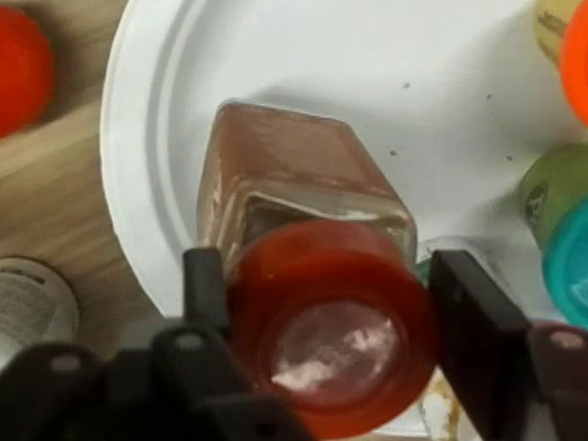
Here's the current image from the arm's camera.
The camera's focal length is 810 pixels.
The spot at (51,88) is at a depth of 25.0 cm.
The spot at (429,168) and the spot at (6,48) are 14.6 cm apart.
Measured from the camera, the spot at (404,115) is 27.9 cm away.
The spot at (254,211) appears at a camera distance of 17.6 cm.
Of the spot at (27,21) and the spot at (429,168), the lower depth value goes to the spot at (27,21).
